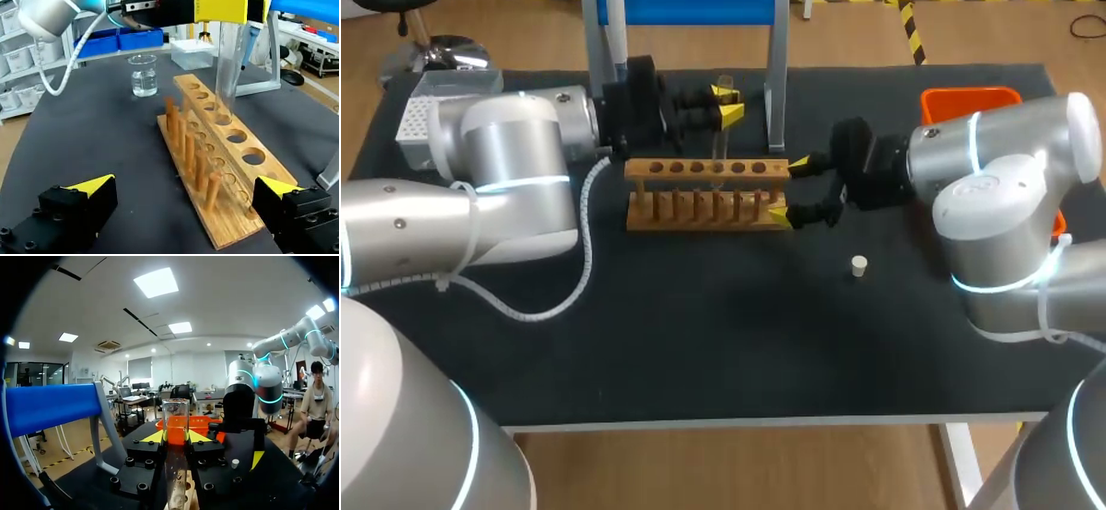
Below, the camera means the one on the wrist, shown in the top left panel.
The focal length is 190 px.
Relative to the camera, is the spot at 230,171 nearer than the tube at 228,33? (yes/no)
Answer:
No
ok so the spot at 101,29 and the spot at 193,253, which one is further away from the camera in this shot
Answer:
The spot at 101,29
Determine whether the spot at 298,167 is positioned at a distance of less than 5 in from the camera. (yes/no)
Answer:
No
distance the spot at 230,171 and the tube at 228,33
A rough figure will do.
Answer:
Approximately 7 in
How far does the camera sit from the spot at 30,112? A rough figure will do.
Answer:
Approximately 69 in
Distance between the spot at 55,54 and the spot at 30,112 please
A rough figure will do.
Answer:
Approximately 27 in
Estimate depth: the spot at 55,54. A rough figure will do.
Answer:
Approximately 63 in
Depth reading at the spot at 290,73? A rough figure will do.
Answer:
Approximately 63 in
